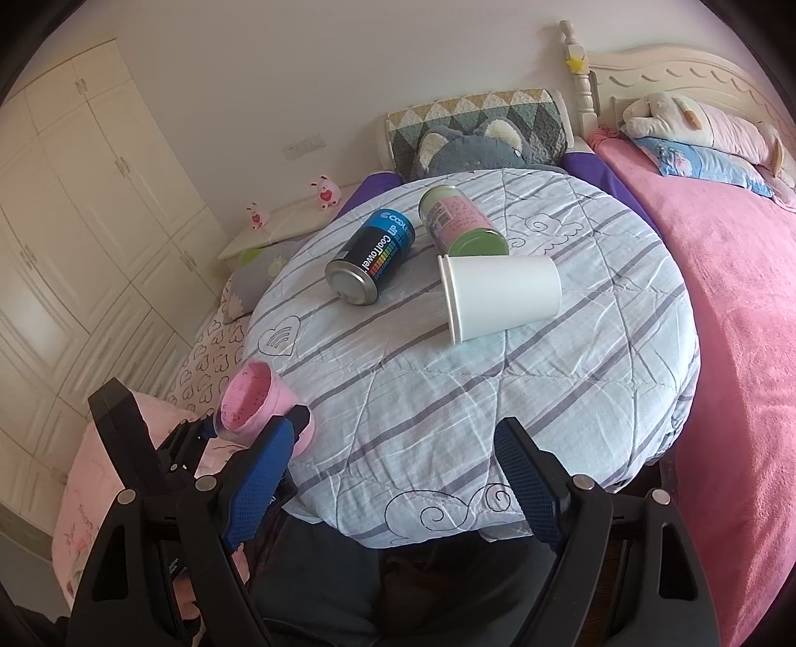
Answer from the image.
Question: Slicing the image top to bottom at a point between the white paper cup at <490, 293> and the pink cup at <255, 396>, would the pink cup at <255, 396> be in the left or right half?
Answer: Left

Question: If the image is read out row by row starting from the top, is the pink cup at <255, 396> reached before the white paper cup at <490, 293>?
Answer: No

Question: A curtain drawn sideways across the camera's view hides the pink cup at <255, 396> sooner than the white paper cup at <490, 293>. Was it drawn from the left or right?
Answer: Left

